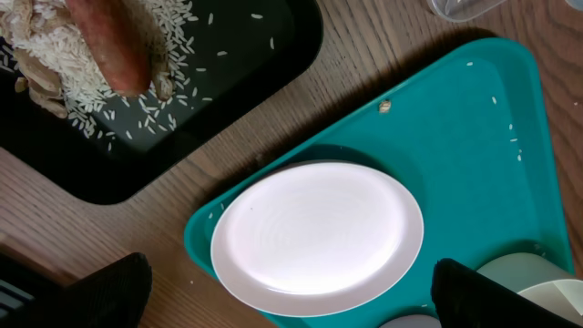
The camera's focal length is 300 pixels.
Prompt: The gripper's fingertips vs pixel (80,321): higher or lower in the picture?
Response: In the picture, the gripper's fingertips appear higher than pixel (80,321).

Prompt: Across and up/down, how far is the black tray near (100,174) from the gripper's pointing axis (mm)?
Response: Go 134mm left and 25mm down.

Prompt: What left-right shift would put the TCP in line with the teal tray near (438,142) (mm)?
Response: My estimate is 120mm right.

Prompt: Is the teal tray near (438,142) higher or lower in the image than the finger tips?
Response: In the image, the teal tray near (438,142) appears higher than the finger tips.

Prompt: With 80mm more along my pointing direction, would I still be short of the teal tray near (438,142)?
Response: yes

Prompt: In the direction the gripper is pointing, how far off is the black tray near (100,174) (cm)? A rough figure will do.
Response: About 11cm along the axis.

